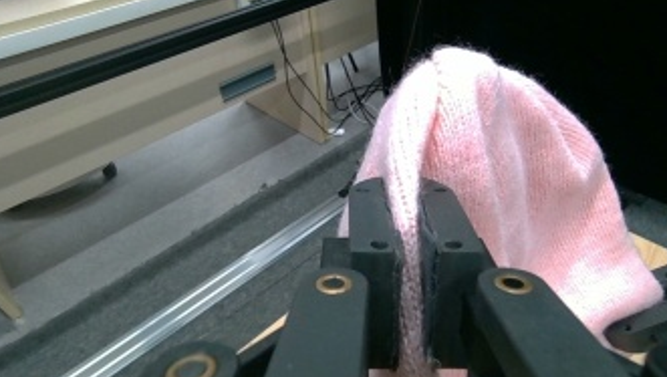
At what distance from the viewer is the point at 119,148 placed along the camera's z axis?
1.259 metres

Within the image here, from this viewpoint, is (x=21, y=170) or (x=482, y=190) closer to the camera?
(x=482, y=190)

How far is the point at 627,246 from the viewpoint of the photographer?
192mm

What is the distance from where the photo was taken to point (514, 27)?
4.330 ft

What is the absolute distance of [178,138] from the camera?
1.915 meters

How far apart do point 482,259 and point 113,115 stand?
4.286 ft

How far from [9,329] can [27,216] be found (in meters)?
0.504

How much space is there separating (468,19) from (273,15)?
73.8 cm

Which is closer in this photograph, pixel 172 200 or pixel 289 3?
pixel 289 3

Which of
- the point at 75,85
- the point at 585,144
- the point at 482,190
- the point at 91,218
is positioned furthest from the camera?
the point at 91,218

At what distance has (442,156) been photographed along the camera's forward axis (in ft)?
0.395

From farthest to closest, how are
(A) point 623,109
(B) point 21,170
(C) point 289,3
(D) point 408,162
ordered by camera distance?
(A) point 623,109
(B) point 21,170
(C) point 289,3
(D) point 408,162

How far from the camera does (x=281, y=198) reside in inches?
61.54

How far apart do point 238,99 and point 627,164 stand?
1241mm

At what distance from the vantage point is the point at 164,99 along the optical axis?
4.221 ft

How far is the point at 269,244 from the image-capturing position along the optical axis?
139.3cm

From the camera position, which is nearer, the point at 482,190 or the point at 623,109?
the point at 482,190

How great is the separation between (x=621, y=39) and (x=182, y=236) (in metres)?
1.414

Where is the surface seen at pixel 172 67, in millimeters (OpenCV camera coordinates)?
(-458, -344, 1258)

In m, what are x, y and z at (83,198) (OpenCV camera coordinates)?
(-0.925, 0.038, 1.647)

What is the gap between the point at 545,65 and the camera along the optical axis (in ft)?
4.301

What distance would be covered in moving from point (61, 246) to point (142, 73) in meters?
0.679

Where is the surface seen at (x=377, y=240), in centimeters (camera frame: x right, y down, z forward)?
(0.9, 1.0, 8.3)
